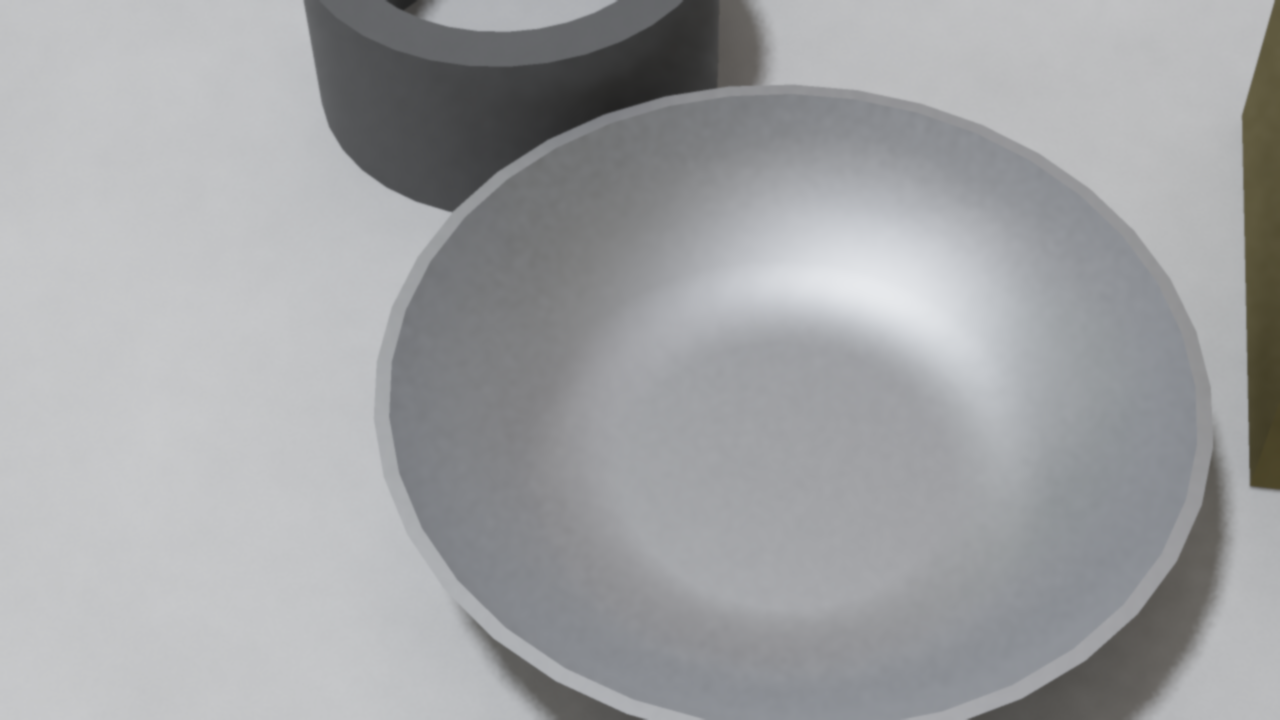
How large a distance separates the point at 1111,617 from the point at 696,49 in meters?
0.17

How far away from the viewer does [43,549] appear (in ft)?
1.45

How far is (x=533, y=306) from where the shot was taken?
46.2 cm

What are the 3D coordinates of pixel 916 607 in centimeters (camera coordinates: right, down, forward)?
(5.5, 4.9, 42.7)

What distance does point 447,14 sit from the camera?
54.4cm

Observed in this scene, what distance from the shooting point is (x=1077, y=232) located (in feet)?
1.49

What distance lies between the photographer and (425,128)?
0.48 metres

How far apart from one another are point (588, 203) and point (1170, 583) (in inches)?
5.79

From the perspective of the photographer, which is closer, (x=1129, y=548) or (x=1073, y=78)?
(x=1129, y=548)

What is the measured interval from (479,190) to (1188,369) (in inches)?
5.93

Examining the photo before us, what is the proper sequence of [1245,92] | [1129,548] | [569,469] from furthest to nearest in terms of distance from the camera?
[1245,92], [569,469], [1129,548]

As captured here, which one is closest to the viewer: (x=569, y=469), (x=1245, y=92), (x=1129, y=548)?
(x=1129, y=548)

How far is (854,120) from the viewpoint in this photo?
474 millimetres

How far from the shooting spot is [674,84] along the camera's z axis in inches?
19.35

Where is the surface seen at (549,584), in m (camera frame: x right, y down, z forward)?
(-0.018, 0.044, 0.422)

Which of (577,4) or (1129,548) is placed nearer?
(1129,548)

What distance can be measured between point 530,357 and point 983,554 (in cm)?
10.4

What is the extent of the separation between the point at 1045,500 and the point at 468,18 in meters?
0.20

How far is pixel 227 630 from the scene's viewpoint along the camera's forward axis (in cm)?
43.0

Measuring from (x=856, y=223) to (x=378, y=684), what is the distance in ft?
0.48

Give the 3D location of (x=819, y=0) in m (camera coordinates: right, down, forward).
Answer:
(0.046, -0.091, 0.546)

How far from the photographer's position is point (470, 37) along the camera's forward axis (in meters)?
0.47
